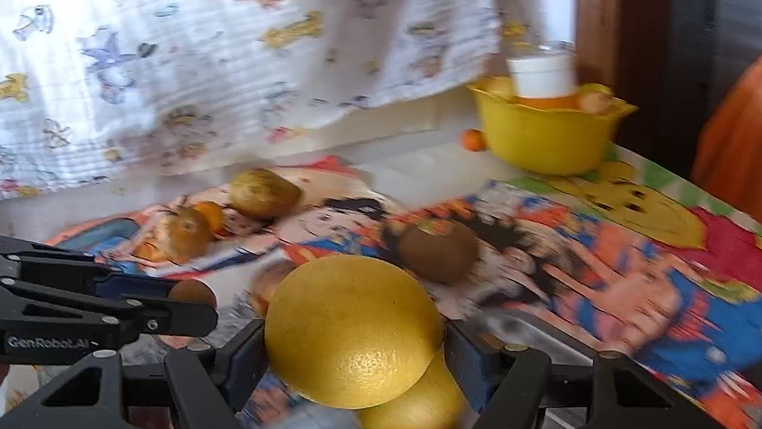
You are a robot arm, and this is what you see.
Is there more horizontal room between the cartoon-print cloth at (107,0) and the left edge of the photo than between it and the right edge?
Answer: No.
If only the left half of the picture were kept, would the part of the yellow bowl at (548,142) be cropped out?
Answer: Yes.
In a per-half count of items, which half's total, left or right, does the yellow bowl at (548,142) add to?
Answer: Right.
